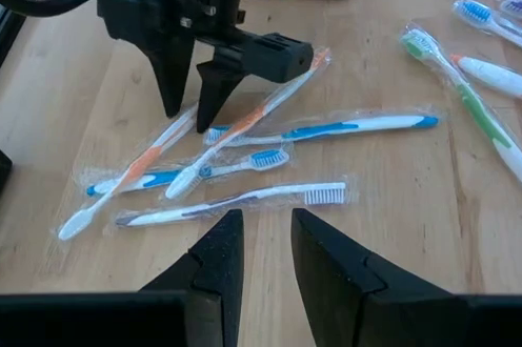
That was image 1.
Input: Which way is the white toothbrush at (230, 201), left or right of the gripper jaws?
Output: left
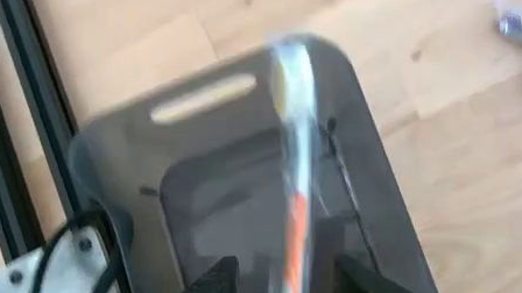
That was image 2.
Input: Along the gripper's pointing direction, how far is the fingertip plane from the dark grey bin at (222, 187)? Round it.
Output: 14 centimetres
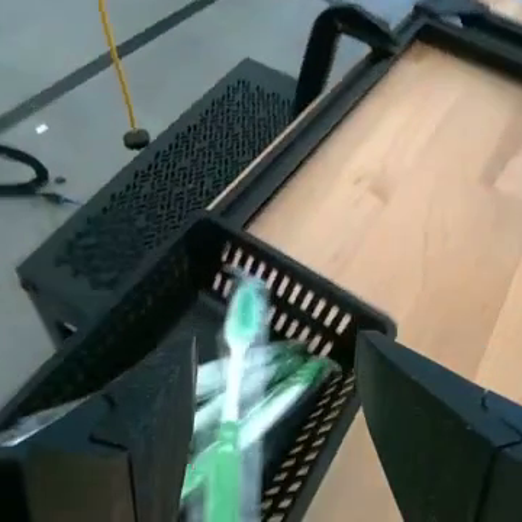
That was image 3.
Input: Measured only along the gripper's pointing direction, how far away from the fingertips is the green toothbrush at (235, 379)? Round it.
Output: 7 centimetres
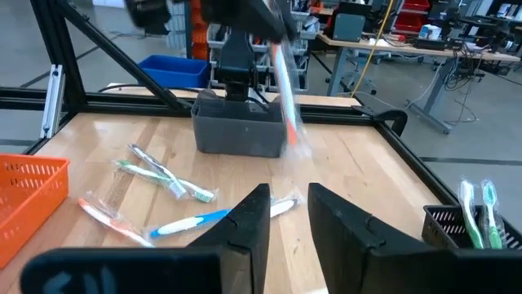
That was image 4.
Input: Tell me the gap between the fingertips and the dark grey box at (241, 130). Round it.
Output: 38 centimetres
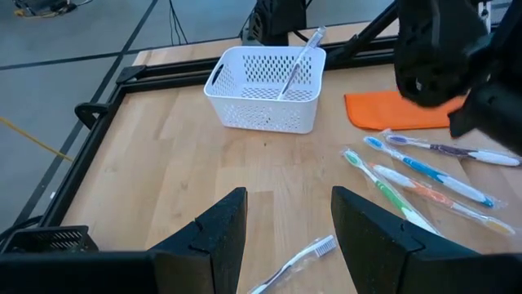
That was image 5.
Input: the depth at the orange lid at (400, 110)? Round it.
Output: 46 centimetres
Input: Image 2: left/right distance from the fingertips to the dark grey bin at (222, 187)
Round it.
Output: 3 centimetres left
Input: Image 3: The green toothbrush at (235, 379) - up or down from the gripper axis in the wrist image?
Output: down
